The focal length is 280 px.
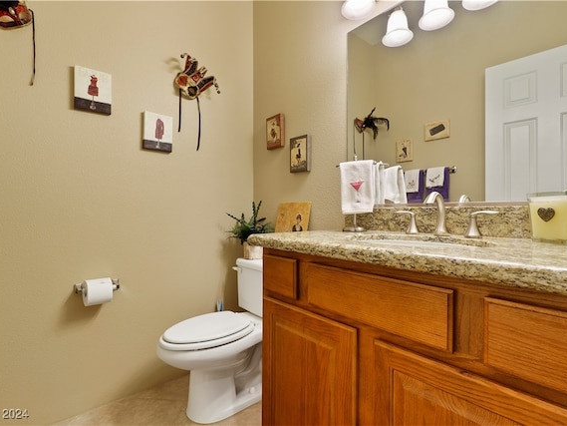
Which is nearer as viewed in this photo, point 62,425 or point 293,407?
point 293,407

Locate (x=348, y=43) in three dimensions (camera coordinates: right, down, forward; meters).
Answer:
(0.33, -0.87, 1.45)

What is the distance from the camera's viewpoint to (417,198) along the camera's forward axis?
119 cm

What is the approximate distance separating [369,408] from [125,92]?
173 centimetres

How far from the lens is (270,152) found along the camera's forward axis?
1896 millimetres

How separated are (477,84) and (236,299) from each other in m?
1.75

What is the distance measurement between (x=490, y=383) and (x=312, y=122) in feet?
4.61

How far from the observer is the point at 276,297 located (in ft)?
3.10

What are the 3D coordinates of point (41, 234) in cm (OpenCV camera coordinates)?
(-109, 10, 131)

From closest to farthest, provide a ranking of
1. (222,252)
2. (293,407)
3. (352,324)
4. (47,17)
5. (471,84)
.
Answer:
(352,324) → (293,407) → (471,84) → (47,17) → (222,252)

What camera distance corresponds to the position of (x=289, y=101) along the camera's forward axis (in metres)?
1.75

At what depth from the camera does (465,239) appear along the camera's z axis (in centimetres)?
92

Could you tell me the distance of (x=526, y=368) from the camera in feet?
1.47

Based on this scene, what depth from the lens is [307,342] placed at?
0.83 m

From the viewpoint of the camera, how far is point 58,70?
135cm

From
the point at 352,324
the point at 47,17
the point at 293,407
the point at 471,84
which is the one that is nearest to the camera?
the point at 352,324

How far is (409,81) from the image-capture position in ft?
4.01

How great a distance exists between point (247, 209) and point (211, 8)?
1.30 metres

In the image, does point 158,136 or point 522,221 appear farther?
point 158,136

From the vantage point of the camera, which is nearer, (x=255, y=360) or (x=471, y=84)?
(x=471, y=84)

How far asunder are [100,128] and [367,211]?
1.37 m

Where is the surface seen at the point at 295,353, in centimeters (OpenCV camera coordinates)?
(4, 43, 86)

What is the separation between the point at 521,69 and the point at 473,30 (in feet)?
0.82
